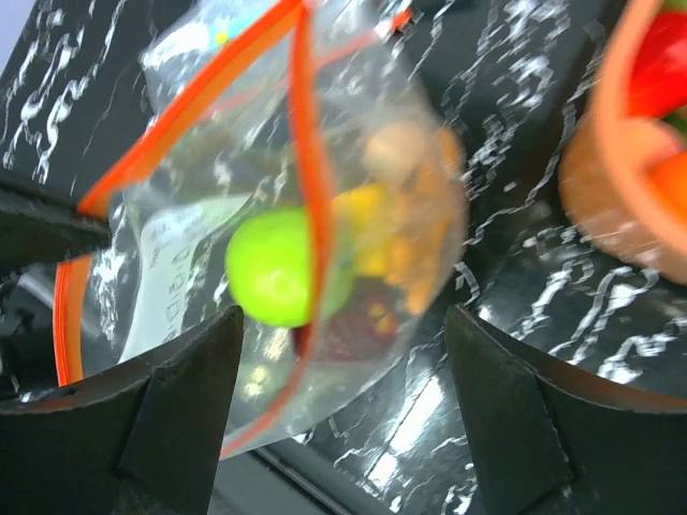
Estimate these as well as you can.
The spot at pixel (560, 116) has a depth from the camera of 34.2cm.
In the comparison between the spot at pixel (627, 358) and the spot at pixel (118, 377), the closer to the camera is the spot at pixel (118, 377).
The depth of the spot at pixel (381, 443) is 36.8cm.
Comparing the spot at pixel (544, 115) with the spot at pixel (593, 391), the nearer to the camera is the spot at pixel (593, 391).
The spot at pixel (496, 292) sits 34.9cm from the camera.
